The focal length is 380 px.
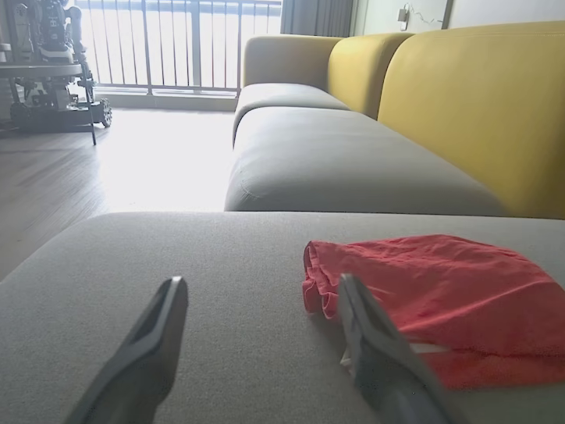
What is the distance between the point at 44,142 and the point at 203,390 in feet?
8.30

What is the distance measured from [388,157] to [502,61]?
33.4 cm

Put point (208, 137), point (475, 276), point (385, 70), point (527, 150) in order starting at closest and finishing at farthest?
point (475, 276), point (527, 150), point (385, 70), point (208, 137)

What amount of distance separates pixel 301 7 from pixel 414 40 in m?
2.28

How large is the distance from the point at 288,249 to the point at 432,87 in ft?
3.21

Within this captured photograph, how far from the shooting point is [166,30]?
11.156 feet

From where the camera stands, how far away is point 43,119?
2.49m

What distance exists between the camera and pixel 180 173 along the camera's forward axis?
188.7 centimetres

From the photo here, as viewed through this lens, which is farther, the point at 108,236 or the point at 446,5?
the point at 446,5

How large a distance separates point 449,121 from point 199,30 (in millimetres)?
2981

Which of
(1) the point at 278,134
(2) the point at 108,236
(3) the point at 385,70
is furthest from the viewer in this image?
(3) the point at 385,70

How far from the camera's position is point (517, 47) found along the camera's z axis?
0.86 m

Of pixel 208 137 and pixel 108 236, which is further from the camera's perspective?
pixel 208 137

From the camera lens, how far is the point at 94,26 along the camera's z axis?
129.16 inches

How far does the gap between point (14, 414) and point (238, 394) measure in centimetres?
15.2

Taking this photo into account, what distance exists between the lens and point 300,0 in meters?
3.34

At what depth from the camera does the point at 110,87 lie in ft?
11.46

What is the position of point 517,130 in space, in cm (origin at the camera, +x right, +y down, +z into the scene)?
(49.0, -17.2, 82.4)

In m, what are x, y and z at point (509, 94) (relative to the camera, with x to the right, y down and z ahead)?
(0.496, -0.258, 0.860)

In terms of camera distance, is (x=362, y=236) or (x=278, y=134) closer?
(x=362, y=236)

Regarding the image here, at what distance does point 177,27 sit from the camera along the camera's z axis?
340.7 centimetres

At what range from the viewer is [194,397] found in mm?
254

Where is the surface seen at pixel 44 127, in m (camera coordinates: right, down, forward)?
(-1.623, -0.579, 2.496)
